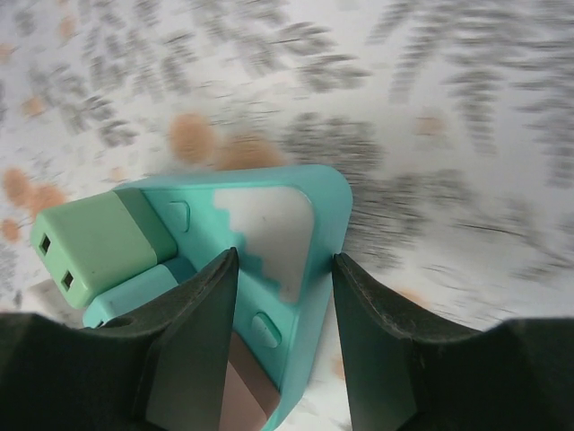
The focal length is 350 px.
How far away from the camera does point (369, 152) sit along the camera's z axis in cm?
16.5

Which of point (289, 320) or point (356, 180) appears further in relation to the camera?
point (356, 180)

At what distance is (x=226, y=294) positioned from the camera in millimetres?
119

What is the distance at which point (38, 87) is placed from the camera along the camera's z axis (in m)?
0.247

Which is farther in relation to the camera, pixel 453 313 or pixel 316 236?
pixel 453 313

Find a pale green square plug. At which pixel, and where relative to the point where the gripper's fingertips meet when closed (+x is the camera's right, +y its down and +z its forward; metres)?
(94,242), offset (-0.078, -0.007, -0.006)

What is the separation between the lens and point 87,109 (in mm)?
231

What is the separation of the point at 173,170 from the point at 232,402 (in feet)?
0.430

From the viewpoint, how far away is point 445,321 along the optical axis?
7.7 cm

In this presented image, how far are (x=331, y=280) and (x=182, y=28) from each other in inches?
6.21

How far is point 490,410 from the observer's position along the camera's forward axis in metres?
0.040

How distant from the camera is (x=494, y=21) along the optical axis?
0.453ft

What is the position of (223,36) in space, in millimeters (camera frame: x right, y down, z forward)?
(-34, -93, 185)

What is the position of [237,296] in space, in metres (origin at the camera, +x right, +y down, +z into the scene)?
(-0.023, 0.037, 0.159)

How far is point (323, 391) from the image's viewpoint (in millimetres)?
194

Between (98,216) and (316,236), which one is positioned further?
(98,216)

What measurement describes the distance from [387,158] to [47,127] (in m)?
0.238

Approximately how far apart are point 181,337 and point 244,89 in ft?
0.477
